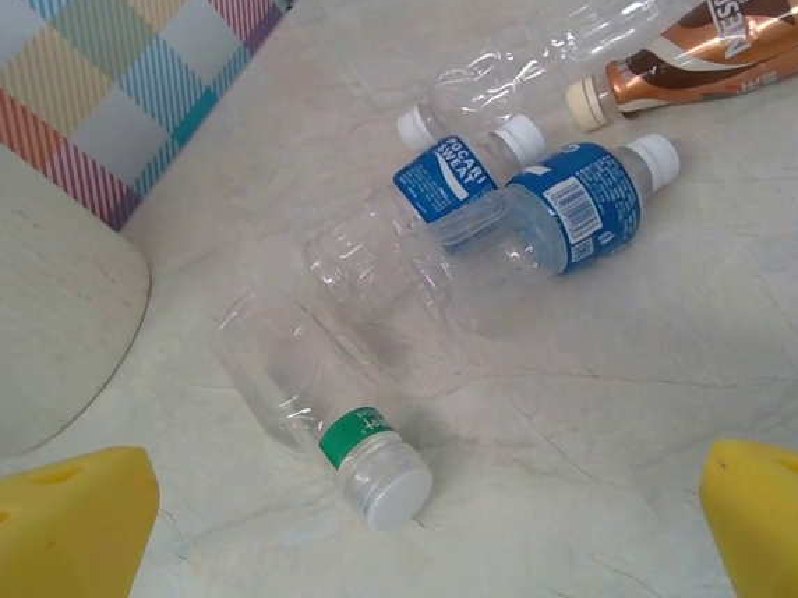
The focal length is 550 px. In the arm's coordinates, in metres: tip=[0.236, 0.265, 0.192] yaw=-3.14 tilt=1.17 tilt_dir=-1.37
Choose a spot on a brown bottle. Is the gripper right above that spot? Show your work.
Brown bottle: at (759, 14)
Spot straight below the gripper: below the image
Offset right in the image ≈ 0.138 m
Offset up in the image ≈ 0.245 m
Image right, in the arm's axes = (cos(yaw), sin(yaw)) = (cos(-3.14), sin(-3.14)) = (-1.000, -0.002)
Image up, in the arm's axes = (-sin(yaw), cos(yaw)) = (0.002, -1.000)
Move = offset right × image right + offset up × image up = 0.138 × (-1.000, -0.002) + 0.245 × (0.002, -1.000) = (-0.138, -0.245) m
Goal = tip + move = (0.236, 0.265) + (-0.138, -0.245) = (0.098, 0.020) m
Length of the move = √((-0.138)² + (-0.245)²) = 0.281 m
Lined up (within 0.02 m)? 0.281 ≥ 0.02, so no
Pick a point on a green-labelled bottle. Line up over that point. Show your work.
Green-labelled bottle: at (314, 397)
Spot straight below the gripper: below the image
Offset right in the image ≈ -0.155 m
Offset up in the image ≈ 0.114 m
Image right, in the arm's axes = (cos(yaw), sin(yaw)) = (cos(-3.14), sin(-3.14)) = (-1.000, -0.002)
Image up, in the arm's axes = (-sin(yaw), cos(yaw)) = (0.002, -1.000)
Move = offset right × image right + offset up × image up = -0.155 × (-1.000, -0.002) + 0.114 × (0.002, -1.000) = (0.155, -0.114) m
Goal = tip + move = (0.236, 0.265) + (0.155, -0.114) = (0.391, 0.151) m
Length of the move = √(0.155² + (-0.114)²) = 0.192 m
Lined up before moving (within 0.02 m)? 0.192 ≥ 0.02, so no
